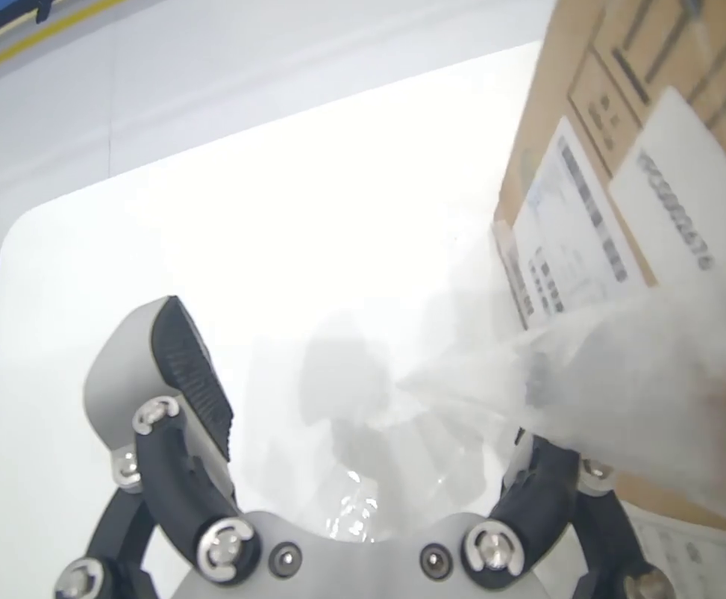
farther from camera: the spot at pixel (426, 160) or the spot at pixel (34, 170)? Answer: the spot at pixel (34, 170)
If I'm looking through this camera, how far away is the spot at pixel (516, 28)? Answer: 112.2 centimeters
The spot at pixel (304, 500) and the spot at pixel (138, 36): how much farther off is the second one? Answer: 123.4 centimeters
